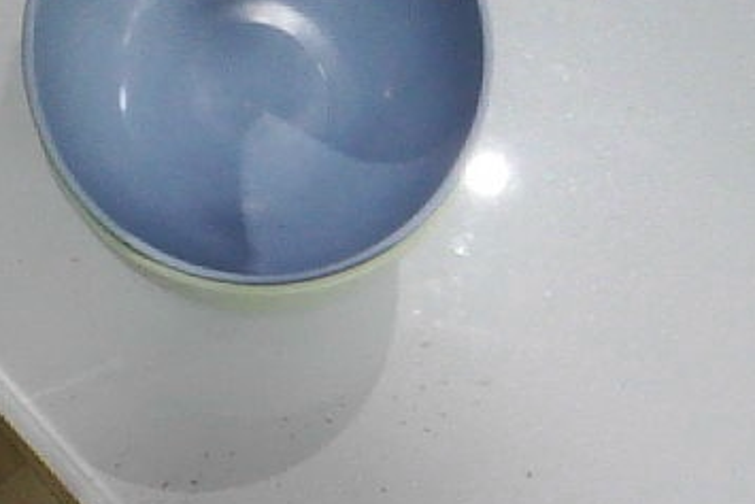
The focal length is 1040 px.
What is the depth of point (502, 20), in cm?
40.2
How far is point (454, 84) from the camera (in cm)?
32.0
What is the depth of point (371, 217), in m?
0.329
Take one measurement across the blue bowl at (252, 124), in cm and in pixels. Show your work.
Actual size ≈ 13.3 cm
Edges: (26, 76), (481, 76)
Apparent size = 481 − 26 = 455 px
